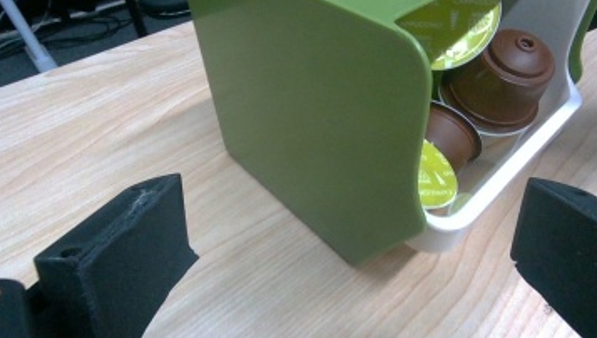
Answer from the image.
<question>From where this photo was taken, how far away is the surface at column 430, row 12 in m? Roughly is fine. Digits only.</question>
<answer>0.17</answer>
<question>What's the 3D distance the surface at column 472, row 330 to the surface at column 430, row 12 in m? Roughly is fine. Digits only.</question>
<answer>0.15</answer>
<question>the depth at the surface at column 472, row 330 in m? Roughly is fine. Digits only.</question>
<answer>0.16</answer>
